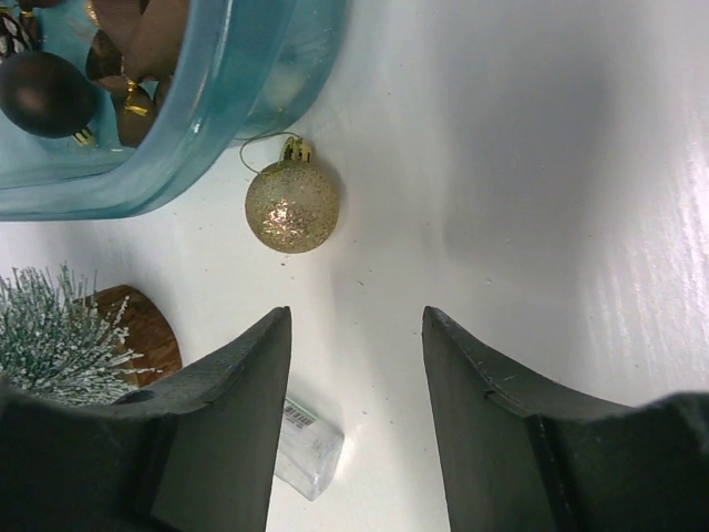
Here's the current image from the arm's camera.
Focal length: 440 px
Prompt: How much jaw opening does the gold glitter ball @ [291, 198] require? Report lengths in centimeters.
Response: 3.7

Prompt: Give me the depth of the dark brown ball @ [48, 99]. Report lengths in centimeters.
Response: 23.4

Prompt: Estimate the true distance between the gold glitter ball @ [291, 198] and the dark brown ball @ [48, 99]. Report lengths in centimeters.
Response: 17.3

